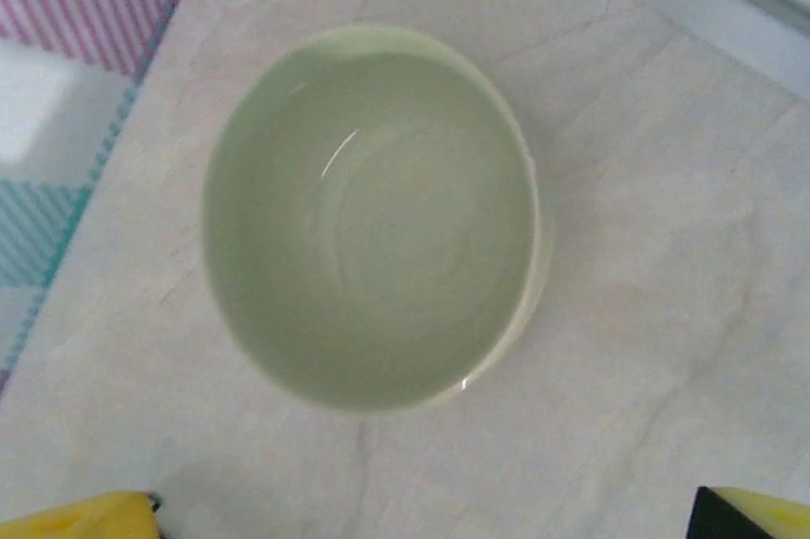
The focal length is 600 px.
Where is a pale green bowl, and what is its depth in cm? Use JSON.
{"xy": [374, 216], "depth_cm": 31.1}
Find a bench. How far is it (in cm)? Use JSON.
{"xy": [695, 308], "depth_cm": 24.9}
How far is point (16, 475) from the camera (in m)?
0.463
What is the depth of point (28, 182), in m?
0.387
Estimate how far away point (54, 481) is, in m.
0.443
